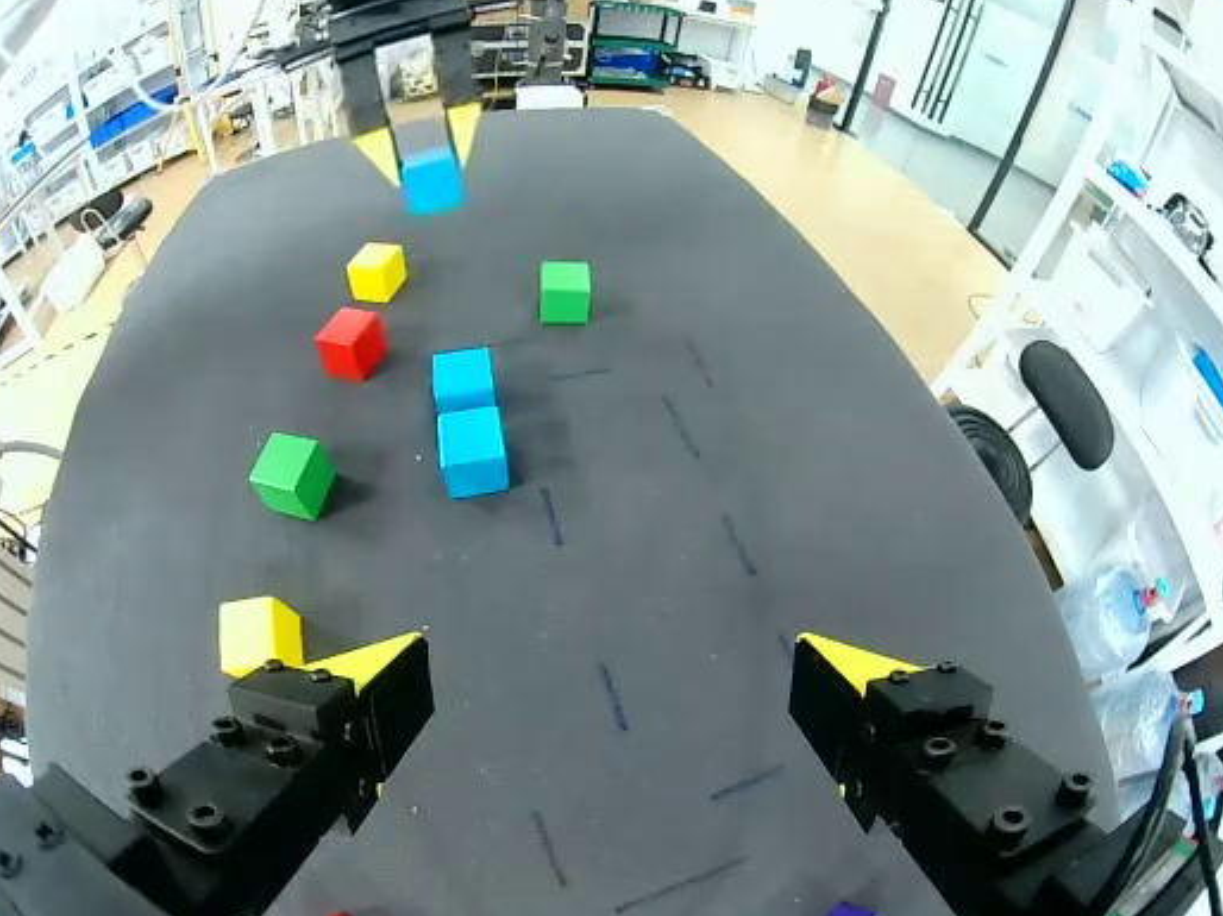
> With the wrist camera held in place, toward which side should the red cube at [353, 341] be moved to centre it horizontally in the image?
Right
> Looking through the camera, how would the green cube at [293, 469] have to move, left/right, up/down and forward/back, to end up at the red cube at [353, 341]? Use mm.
Right: 2 mm, up: 72 mm, forward: 49 mm
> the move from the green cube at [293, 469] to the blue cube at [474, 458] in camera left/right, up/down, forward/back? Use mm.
Right: 88 mm, up: 5 mm, forward: 18 mm
